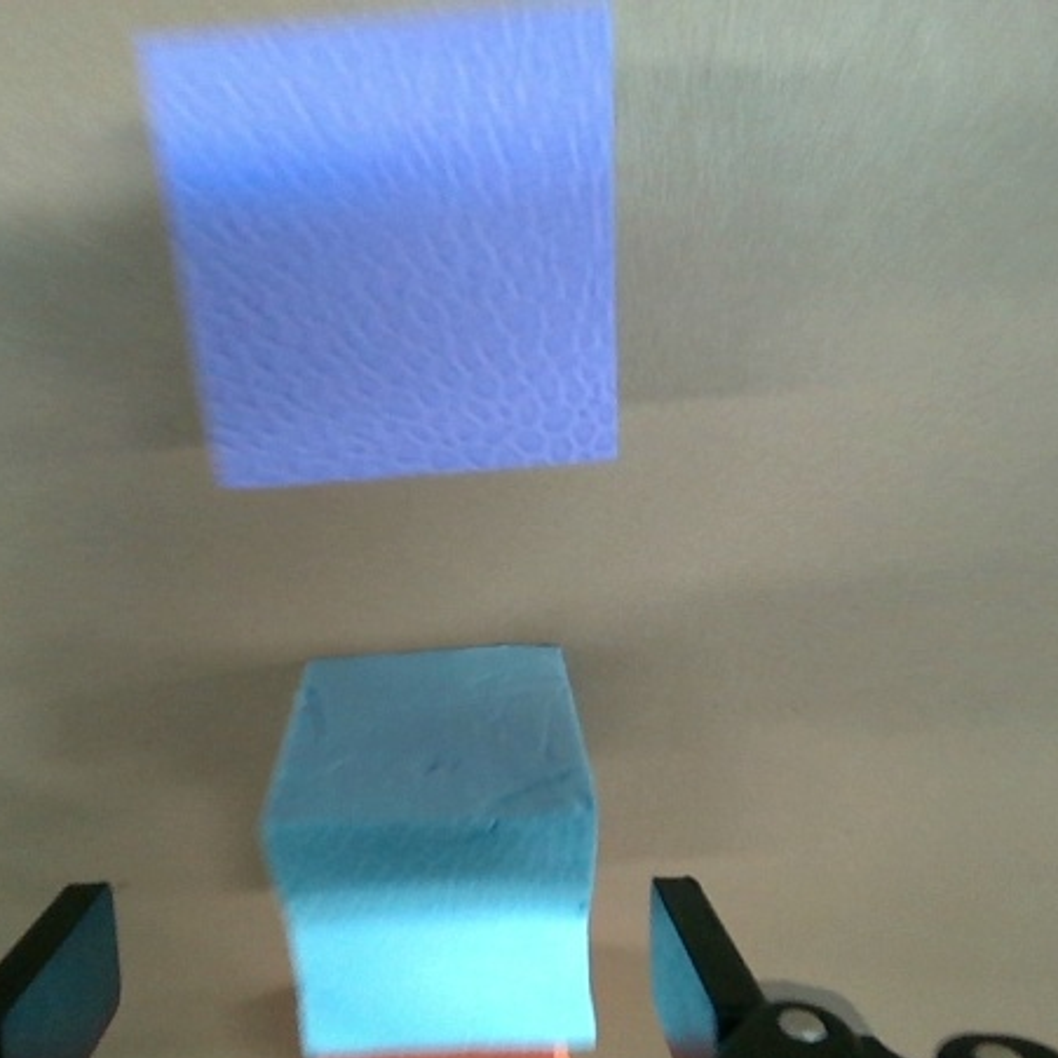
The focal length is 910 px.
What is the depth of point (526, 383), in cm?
12.5
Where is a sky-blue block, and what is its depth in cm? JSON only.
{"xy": [430, 803], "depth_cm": 16.7}
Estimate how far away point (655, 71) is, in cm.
16.6
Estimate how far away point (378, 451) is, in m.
0.13
